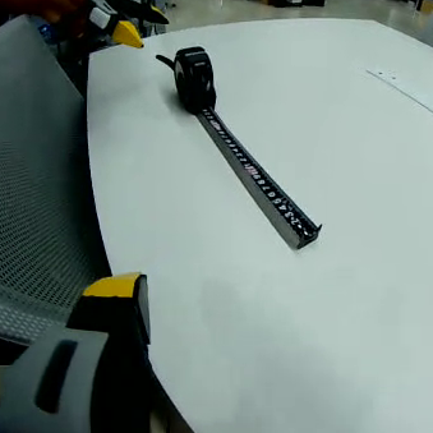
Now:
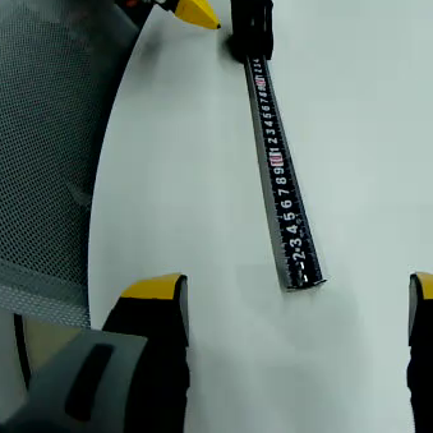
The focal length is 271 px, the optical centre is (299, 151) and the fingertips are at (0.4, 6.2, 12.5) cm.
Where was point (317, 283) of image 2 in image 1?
[315, 235]
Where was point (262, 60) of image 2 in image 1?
[210, 109]
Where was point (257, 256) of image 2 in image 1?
[259, 242]
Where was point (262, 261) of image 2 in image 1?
[265, 242]
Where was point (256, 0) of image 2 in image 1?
[201, 63]
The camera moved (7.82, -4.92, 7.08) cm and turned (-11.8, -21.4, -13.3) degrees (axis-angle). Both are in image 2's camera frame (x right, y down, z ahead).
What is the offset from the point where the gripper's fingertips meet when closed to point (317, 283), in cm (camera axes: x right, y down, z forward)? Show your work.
Match in image 1: (315, 235)
Lens distortion: significant, but it mostly cancels in the depth
With the camera's turn undone = (315, 235) rotated by (11.8, 21.4, 13.3) degrees = (405, 195)
Disparity in x = 405 - 317 = 88 px
Pixels from centre = 405 - 299 = 106 px
Depth = (focal length × move right - pixels from centre × move ahead) / disparity = (271 × 7.82 - 106 × 7.08) / 88 = (2119.22 - 750.48) / 88 = 1368.74 / 88 = 15.6 cm
Right of the camera ≈ 1.1 cm
Down from the camera ≈ 8.3 cm
Offset = (right, down, depth) - fingertips = (1.1, 8.3, 15.6) - (0.4, 6.2, 12.5) = (0.7, 2.1, 3.1) cm
Between the fingers? no
